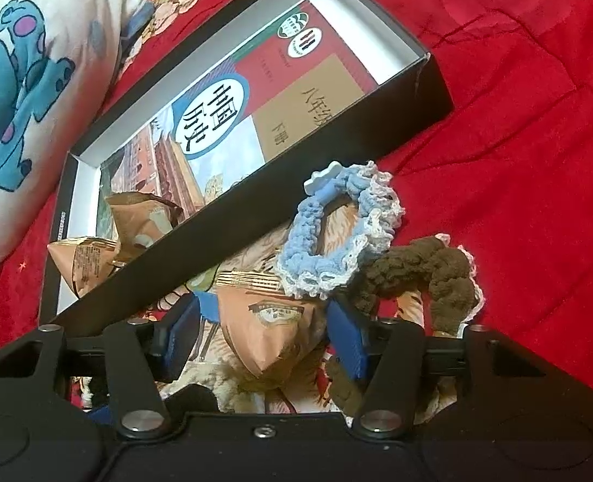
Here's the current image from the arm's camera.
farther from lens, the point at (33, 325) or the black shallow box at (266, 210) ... the point at (33, 325)
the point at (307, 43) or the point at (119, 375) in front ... the point at (119, 375)
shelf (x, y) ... no shelf in view
